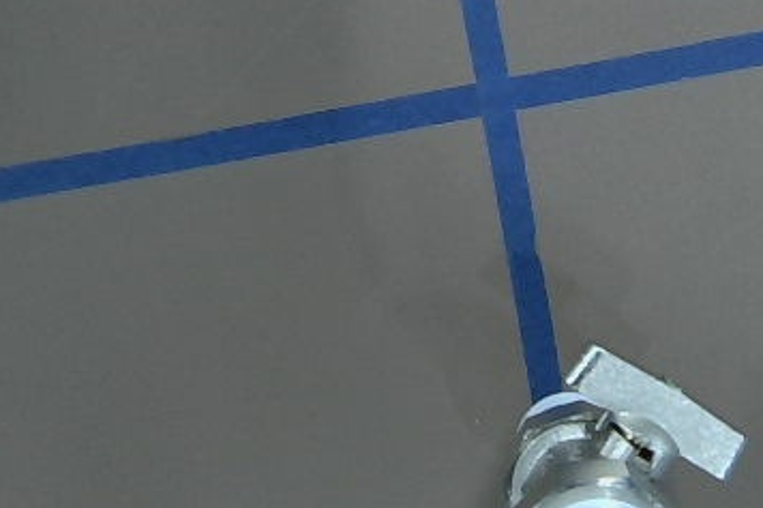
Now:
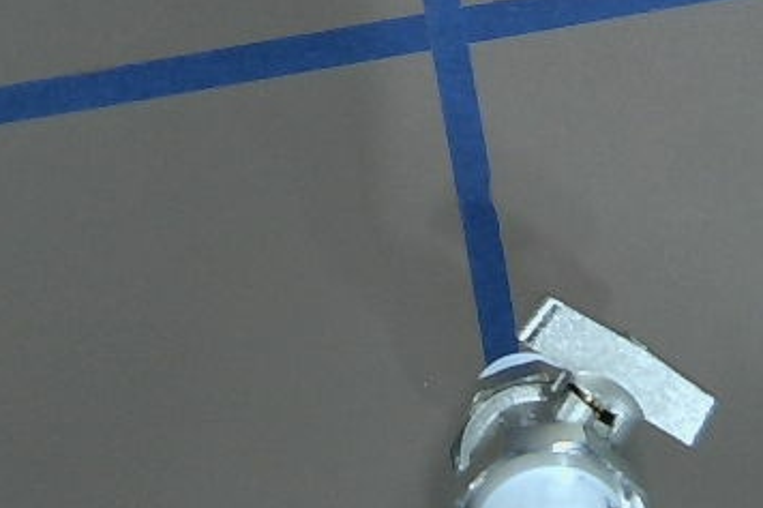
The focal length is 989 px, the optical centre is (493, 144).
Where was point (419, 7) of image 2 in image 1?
[470, 78]
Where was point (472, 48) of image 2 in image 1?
[519, 114]
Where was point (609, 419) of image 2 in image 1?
[648, 455]
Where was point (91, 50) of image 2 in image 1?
[175, 119]
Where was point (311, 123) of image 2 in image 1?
[373, 183]
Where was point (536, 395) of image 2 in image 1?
[581, 433]
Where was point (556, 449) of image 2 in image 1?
[601, 483]
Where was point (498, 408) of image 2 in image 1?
[546, 445]
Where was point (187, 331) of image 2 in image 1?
[260, 372]
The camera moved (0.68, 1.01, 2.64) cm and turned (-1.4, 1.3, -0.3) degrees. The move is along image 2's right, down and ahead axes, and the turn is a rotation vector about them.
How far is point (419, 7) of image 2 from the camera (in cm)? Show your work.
In image 1: (470, 78)
Lens distortion: small
Corrected for the turn = (470, 78) rotated by (1.4, -1.3, 0.3) degrees = (448, 53)
Disparity in y = 53 - 7 = 46 px
Pixels from centre = 53 - 144 = -91 px
Depth = (focal length * move down - pixels from centre * move ahead) / disparity = (989 * 1.01 - (-91) * 2.64) / 46 = (998.89 - (-240.24)) / 46 = 1239.13 / 46 = 26.9 cm
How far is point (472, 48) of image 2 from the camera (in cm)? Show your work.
In image 1: (519, 114)
Lens distortion: small
Corrected for the turn = (519, 114) rotated by (1.4, -1.3, 0.3) degrees = (497, 90)
Disparity in y = 90 - 48 = 42 px
Pixels from centre = 90 - 144 = -54 px
Depth = (focal length * move down - pixels from centre * move ahead) / disparity = (989 * 1.01 - (-54) * 2.64) / 42 = (998.89 - (-142.56)) / 42 = 1141.45 / 42 = 27.2 cm
